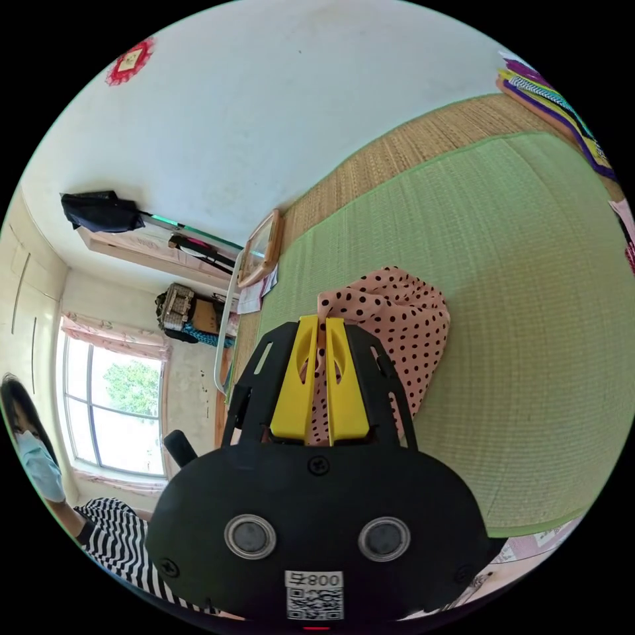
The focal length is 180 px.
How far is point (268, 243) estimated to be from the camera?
2.582 feet

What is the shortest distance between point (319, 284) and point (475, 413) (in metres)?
0.48

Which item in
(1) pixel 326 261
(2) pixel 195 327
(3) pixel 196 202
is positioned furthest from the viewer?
(2) pixel 195 327

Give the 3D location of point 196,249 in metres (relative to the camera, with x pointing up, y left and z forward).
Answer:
(0.524, 0.873, 1.077)

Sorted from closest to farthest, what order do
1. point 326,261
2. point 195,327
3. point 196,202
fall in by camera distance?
point 326,261
point 196,202
point 195,327

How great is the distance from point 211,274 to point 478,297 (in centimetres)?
228.2

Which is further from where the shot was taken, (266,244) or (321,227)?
(266,244)

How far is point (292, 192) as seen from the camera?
2.515 feet

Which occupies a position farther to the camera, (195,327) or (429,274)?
(195,327)

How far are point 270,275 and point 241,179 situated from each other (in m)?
0.50

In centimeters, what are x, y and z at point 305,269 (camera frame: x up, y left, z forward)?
(18.5, 5.0, 62.0)

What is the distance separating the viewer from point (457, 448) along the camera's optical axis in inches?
7.67

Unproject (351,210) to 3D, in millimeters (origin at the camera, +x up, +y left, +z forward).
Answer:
(343, -97, 497)

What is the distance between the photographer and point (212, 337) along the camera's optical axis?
227.5cm

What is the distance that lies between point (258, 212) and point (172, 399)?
2.95 m

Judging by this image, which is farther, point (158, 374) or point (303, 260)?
point (158, 374)

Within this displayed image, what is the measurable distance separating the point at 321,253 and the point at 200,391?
302.9cm

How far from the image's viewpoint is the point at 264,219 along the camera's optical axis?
3.001 feet

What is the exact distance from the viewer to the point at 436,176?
0.30 m

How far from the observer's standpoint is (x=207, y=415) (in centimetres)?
252.5

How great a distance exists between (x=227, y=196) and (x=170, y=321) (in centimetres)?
175.1

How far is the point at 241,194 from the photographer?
2.511 ft

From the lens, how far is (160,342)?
2.10m
